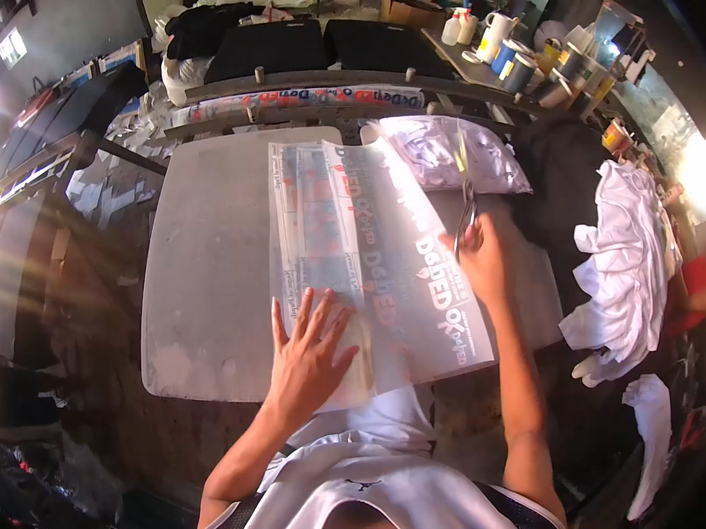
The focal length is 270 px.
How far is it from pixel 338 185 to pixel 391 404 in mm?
455

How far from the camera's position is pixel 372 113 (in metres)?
0.613

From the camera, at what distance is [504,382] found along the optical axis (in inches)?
13.86

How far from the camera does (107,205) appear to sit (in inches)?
46.91

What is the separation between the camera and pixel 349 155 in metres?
0.536

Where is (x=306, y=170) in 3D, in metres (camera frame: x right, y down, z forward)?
(-0.090, -0.186, 0.511)

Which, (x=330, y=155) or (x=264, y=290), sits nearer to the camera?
(x=264, y=290)

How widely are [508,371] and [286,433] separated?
32.9 centimetres

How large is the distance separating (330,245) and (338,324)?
0.456 ft

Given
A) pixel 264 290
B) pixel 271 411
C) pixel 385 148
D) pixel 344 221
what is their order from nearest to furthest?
pixel 271 411, pixel 264 290, pixel 344 221, pixel 385 148

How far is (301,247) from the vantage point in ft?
1.486

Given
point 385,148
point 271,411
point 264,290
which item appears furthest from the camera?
point 385,148

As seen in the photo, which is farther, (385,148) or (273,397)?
(385,148)

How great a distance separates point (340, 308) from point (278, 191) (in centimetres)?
24.3

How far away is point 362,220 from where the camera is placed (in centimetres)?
48.7

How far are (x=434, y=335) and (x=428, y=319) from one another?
0.097ft

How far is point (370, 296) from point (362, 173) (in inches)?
9.86

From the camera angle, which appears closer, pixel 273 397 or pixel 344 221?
pixel 273 397

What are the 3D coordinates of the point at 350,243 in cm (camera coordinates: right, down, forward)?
(-0.4, -3.5, 46.2)

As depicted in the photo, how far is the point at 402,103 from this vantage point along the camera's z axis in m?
0.621

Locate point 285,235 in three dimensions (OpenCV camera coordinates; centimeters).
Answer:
(-11.6, -4.9, 45.8)

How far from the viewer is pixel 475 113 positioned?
1398mm

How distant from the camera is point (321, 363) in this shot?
1.117 feet
